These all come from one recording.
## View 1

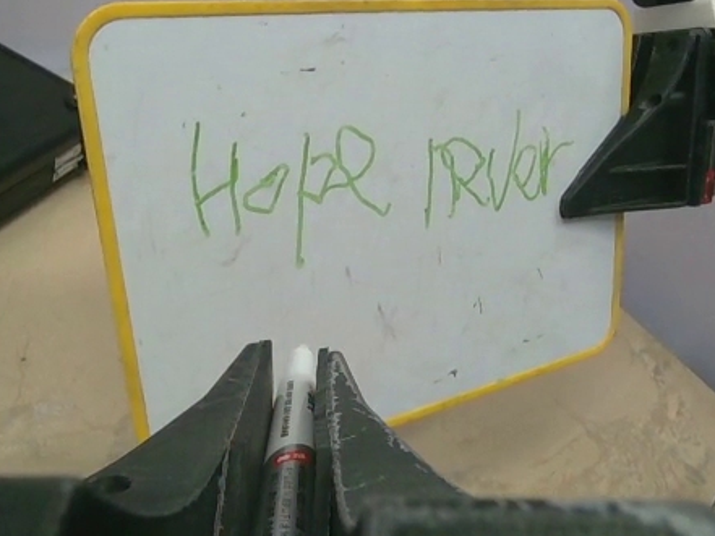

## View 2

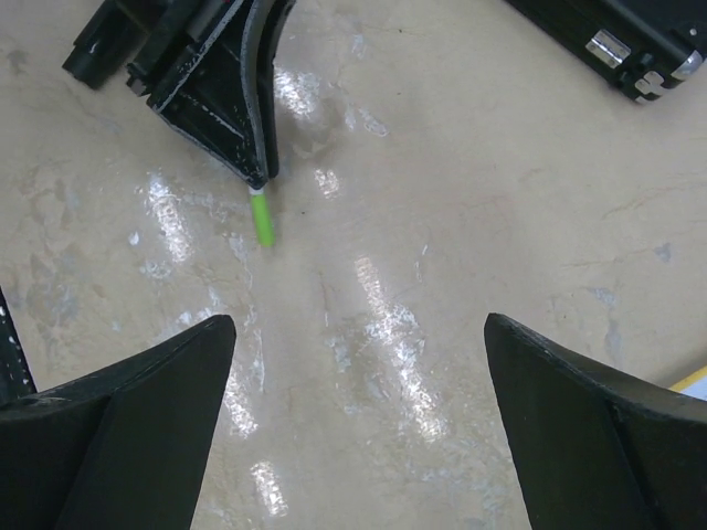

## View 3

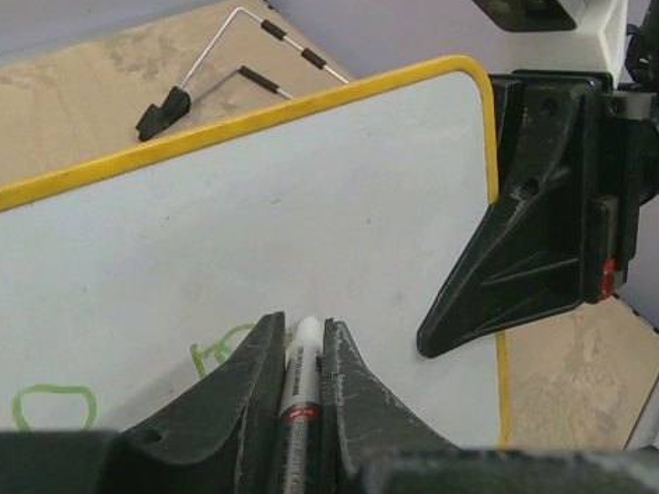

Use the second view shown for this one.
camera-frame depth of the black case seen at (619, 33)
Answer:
The depth is 0.351 meters.
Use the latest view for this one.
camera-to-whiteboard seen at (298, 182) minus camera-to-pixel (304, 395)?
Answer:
Depth difference is 0.072 meters.
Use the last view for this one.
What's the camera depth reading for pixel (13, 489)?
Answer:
About 0.035 meters from the camera.
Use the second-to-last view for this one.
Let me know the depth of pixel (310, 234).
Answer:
Close to 0.359 meters.
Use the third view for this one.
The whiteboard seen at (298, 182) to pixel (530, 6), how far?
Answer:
Around 0.127 meters.
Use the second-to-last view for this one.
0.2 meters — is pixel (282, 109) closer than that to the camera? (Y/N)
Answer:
N.
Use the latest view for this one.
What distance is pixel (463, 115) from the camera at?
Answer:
Close to 0.212 meters.
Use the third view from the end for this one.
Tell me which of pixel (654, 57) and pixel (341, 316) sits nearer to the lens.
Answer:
Pixel (341, 316) is the nearer one.
